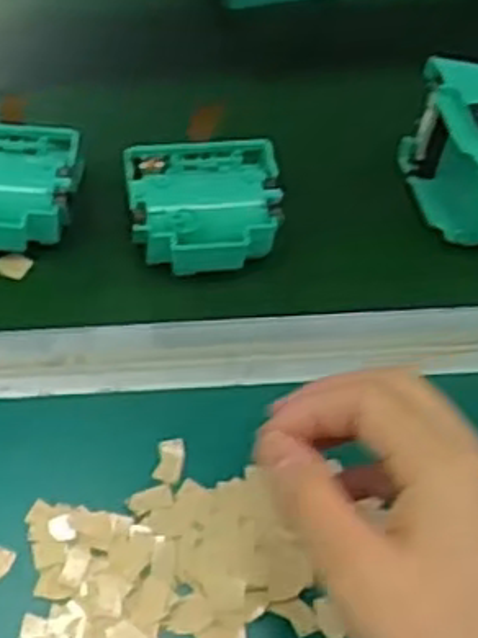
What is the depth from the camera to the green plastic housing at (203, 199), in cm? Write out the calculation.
Edge pixels: (126, 195), (284, 195)
Physical span parallel to the image plane: about 7.9 cm
Span in pixels = 284 - 126 = 158 px
Focal length: about 1010 px
Distance = focal length * physical span / span in pixels = 1010 * 7.9 / 158 = 50.5 cm
